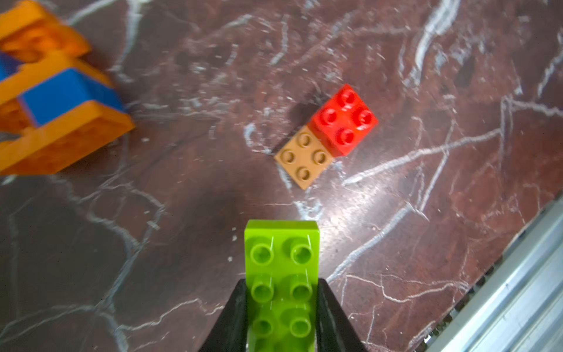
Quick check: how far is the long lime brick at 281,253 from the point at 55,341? The distance is about 19 centimetres.
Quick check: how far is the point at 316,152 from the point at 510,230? The distance is about 19 centimetres.
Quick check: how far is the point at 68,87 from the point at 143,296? The distance is about 14 centimetres.
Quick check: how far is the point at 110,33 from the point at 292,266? The distance is about 19 centimetres.
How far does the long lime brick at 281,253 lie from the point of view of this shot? Somewhere near 8 centimetres.
